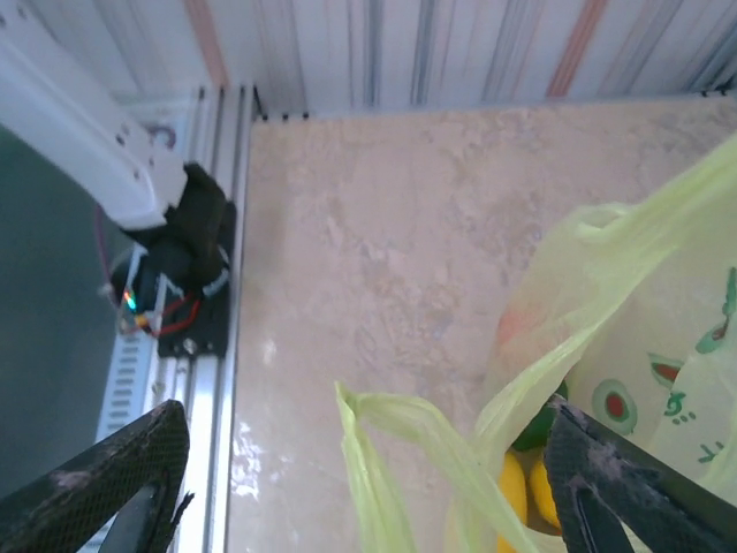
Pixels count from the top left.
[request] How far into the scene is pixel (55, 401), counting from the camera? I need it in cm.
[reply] around 45.1 centimeters
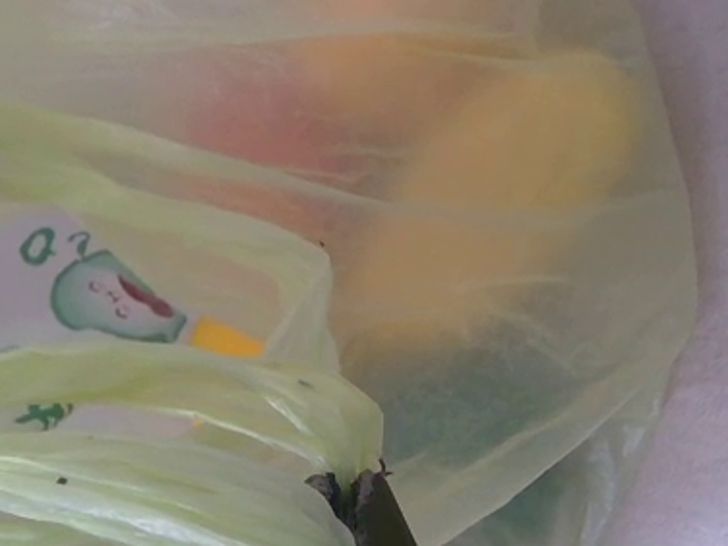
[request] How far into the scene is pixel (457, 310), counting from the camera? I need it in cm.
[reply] around 22.3 centimeters
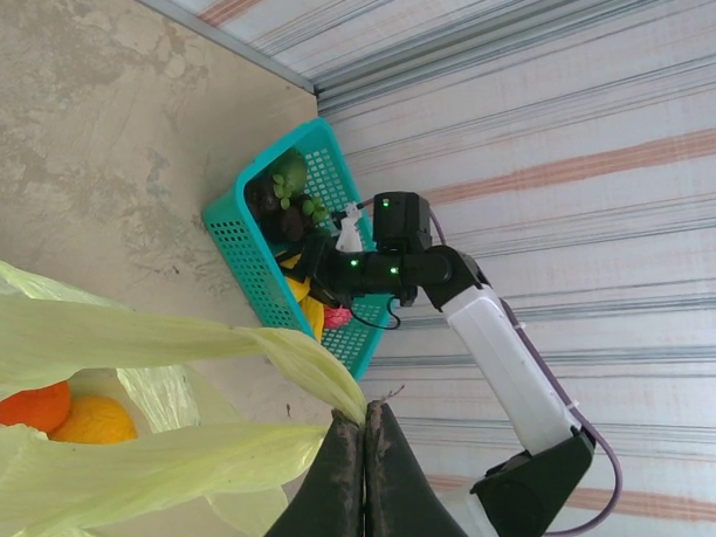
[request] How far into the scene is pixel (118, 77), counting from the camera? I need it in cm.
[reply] around 51.1 centimeters
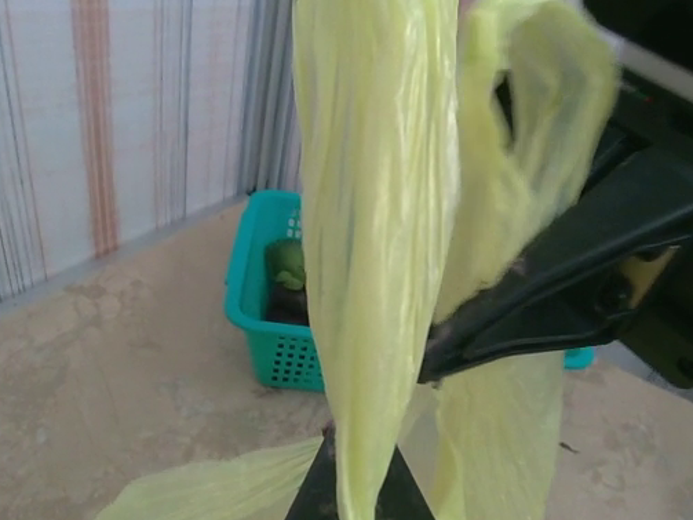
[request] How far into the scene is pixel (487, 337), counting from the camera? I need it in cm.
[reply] around 13.7 centimeters
